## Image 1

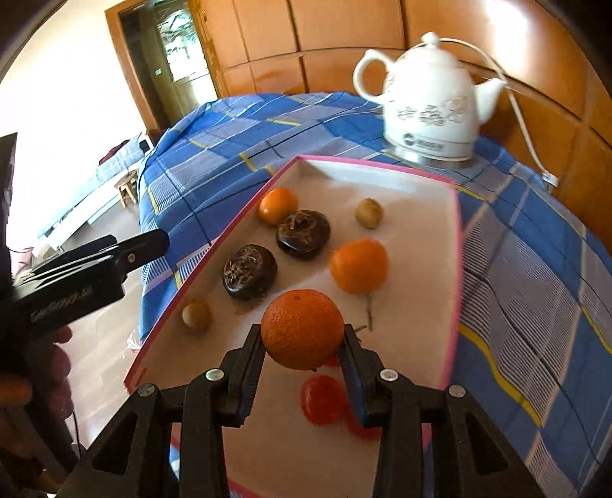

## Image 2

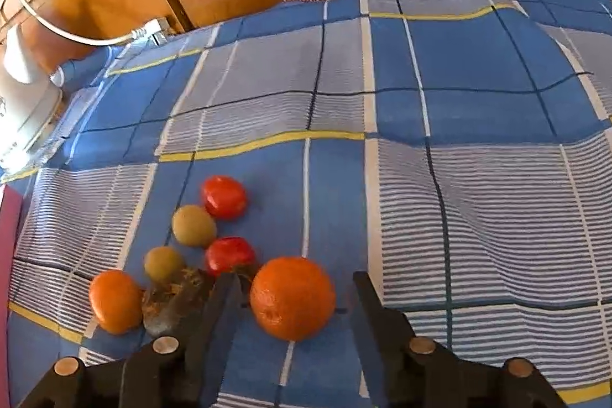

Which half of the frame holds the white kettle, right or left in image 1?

right

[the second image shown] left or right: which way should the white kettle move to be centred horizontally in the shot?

right

